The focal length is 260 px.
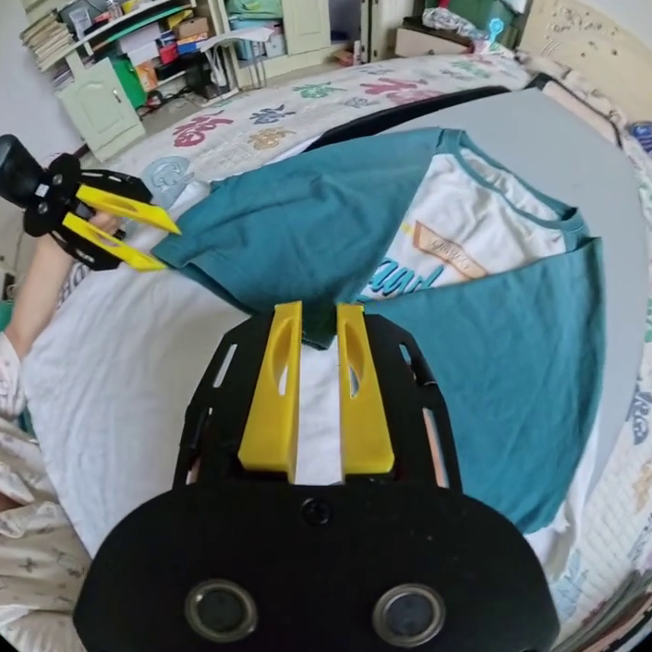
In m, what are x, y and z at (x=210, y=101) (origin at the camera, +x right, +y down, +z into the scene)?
(-1.014, -1.970, 1.652)

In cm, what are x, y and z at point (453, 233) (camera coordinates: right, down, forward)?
(16.0, -11.4, 29.3)

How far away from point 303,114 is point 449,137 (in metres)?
0.296

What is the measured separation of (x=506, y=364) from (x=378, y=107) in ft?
1.817

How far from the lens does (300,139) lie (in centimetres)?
38.8

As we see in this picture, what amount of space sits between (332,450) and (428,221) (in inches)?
11.09

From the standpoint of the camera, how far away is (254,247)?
0.904 feet

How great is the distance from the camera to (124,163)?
434mm

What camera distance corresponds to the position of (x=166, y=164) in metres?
0.404

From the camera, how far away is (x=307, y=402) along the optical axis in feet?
0.704

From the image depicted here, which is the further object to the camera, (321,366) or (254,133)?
(254,133)

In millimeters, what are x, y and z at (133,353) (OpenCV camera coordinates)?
(-211, 32, 242)

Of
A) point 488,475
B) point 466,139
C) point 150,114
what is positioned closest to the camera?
point 488,475

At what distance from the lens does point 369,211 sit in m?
0.294

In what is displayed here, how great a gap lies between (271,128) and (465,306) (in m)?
0.473

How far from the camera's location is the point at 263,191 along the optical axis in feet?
1.007

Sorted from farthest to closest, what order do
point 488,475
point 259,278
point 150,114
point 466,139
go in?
1. point 150,114
2. point 466,139
3. point 259,278
4. point 488,475

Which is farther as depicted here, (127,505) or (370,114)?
(370,114)

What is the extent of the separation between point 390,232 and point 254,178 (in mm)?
196

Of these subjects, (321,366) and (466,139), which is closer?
(321,366)

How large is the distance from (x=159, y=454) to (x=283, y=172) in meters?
0.367

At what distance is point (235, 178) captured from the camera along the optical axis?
1.023 ft

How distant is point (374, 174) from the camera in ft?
1.055
